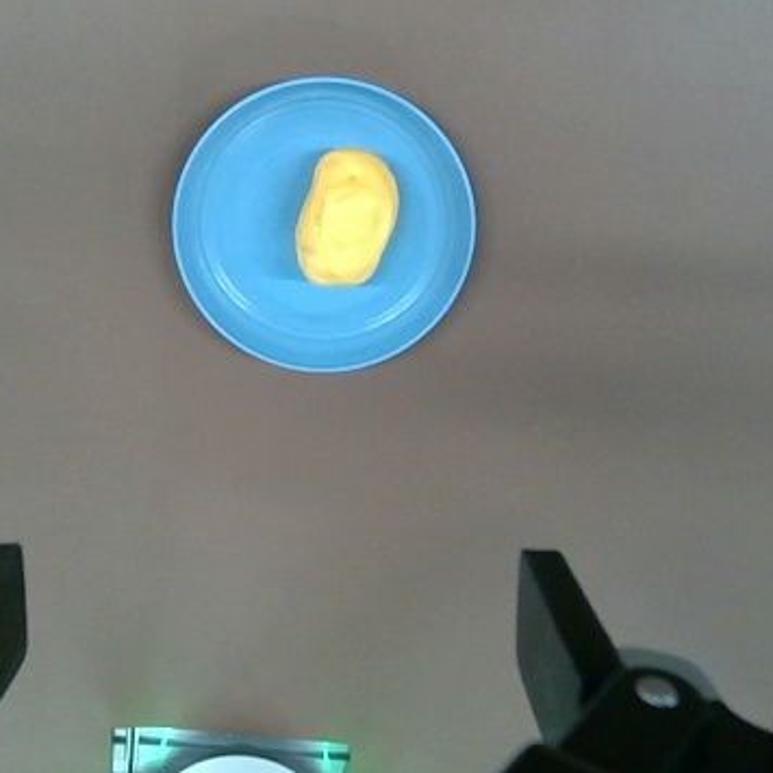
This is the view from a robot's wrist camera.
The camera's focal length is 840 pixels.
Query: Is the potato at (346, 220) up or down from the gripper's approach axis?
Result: up
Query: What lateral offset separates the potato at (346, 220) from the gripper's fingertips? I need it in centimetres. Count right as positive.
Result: +2.1
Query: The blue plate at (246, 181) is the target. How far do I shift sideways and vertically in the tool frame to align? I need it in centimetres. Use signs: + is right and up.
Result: -4.4, +6.7
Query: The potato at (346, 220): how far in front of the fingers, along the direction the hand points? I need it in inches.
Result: 14.1
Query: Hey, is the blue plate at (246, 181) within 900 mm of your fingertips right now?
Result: yes
